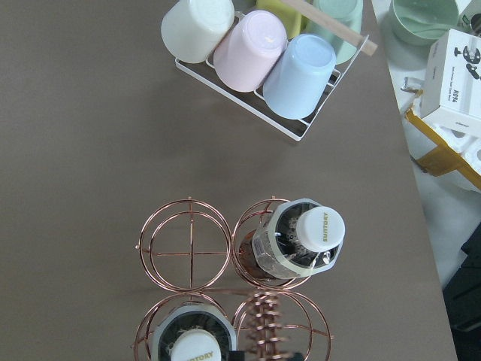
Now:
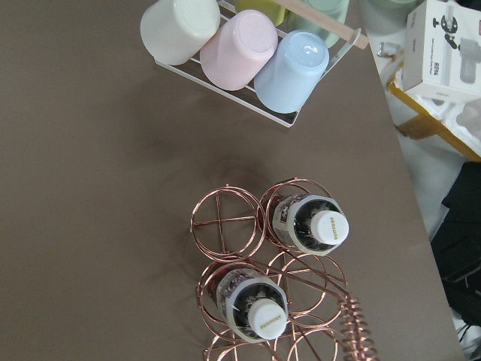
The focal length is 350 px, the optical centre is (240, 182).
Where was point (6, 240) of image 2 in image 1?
[25, 243]
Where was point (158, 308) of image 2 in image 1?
hidden
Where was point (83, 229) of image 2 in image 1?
[98, 231]
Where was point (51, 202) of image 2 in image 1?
[69, 205]
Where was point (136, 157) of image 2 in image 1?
[152, 160]
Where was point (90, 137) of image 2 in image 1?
[107, 141]
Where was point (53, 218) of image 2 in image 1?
[70, 221]
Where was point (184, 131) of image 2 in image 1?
[199, 133]
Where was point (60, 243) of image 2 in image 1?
[76, 246]
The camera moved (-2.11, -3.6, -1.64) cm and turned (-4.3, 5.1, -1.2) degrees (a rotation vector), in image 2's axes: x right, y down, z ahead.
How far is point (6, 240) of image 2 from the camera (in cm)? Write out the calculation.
Match in image 1: (25, 243)
Lens distortion: small
With the camera's turn undone = (25, 243) rotated by (4.3, -5.1, 1.2) degrees = (-19, 214)
Parallax in y = 214 - 240 = -26 px
Pixels from centre = 214 - 182 = 32 px
Depth = (focal length * move down - pixels from centre * move ahead) / parallax = (350 * (-3.6) - 32 * (-1.64)) / (-26) = (-1260 - (-52.48)) / (-26) = -1207.52 / (-26) = 46.4 cm
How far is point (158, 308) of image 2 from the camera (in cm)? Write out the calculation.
Match in image 1: hidden, so can't triangulate
Depth by eye ≈ 48.6 cm
